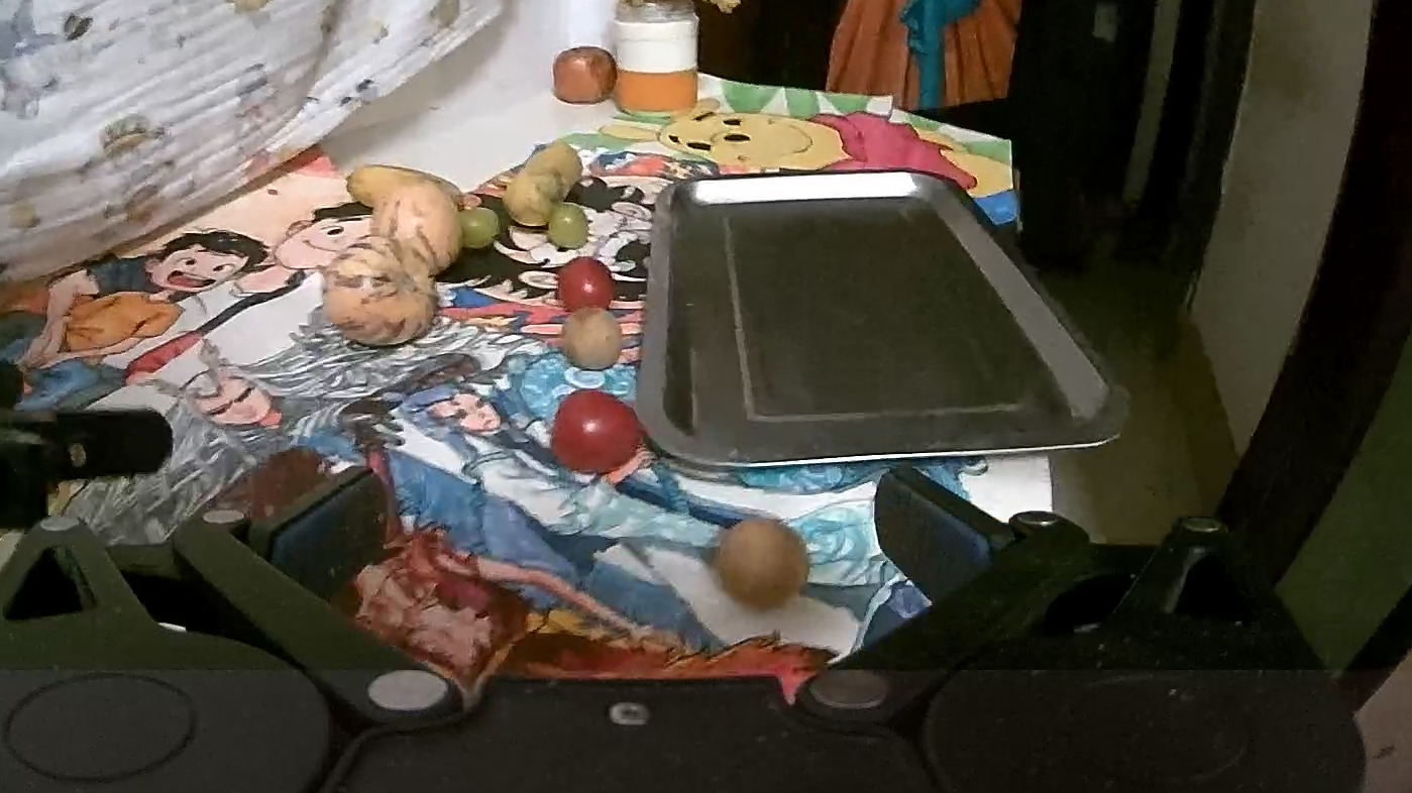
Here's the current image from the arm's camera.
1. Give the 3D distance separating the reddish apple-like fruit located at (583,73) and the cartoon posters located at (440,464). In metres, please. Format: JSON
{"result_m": 0.57}
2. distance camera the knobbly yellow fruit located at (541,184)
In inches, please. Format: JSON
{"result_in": 17}
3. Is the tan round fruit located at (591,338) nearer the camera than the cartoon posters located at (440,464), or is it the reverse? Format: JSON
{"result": "cartoon posters"}
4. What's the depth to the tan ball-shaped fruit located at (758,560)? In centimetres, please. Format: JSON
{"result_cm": 21}
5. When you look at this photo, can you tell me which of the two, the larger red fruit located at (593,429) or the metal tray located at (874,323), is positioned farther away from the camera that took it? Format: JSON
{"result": "metal tray"}
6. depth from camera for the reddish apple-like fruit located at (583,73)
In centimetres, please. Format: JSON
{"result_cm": 75}
